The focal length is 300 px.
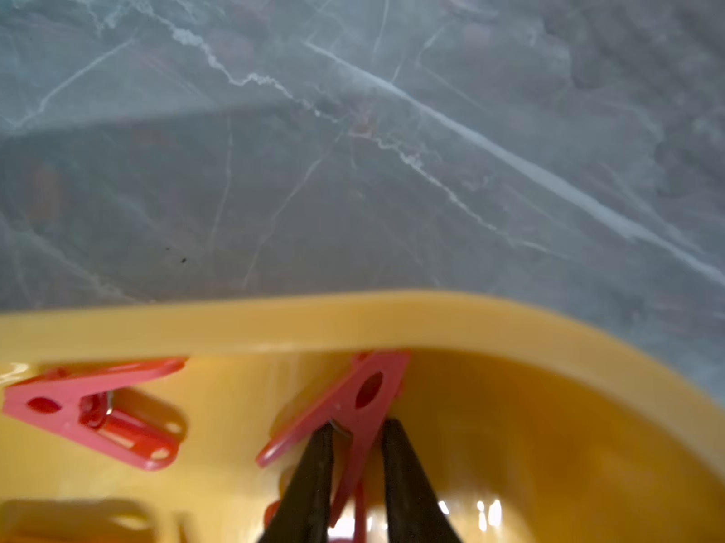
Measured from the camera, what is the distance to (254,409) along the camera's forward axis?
0.098 m

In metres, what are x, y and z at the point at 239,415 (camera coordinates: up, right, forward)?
(-0.044, -0.040, 0.098)

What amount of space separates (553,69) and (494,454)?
0.382 feet

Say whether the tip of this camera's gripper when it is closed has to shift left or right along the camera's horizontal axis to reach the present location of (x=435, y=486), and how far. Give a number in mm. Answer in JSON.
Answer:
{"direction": "right", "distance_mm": 27}

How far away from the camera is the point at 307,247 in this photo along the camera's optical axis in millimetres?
102

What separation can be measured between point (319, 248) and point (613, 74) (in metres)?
0.108

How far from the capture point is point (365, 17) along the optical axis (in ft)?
0.333

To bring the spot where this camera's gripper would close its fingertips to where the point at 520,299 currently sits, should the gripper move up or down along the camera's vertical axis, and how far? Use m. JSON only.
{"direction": "up", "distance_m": 0.040}

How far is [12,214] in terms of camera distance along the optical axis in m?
0.104

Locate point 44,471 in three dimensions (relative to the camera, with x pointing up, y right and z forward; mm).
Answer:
(-63, -107, 99)

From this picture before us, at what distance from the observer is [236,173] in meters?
0.103

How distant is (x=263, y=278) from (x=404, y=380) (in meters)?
0.056

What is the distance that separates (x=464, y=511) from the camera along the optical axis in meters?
0.100

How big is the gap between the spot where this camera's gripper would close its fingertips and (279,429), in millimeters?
23

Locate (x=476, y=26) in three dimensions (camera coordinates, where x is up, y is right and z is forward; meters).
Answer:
(0.075, 0.037, 0.101)

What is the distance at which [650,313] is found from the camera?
0.101m

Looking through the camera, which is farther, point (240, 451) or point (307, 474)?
point (240, 451)

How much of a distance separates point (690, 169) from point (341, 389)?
0.127m

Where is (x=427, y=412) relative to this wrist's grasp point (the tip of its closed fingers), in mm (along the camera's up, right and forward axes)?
(7, 25, 2)

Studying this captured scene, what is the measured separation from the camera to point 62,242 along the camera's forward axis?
0.104 meters

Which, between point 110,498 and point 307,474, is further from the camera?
point 110,498

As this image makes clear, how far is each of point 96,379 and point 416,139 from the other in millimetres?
124

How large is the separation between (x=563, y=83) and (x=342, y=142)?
0.073 meters

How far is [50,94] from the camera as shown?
10.4 cm
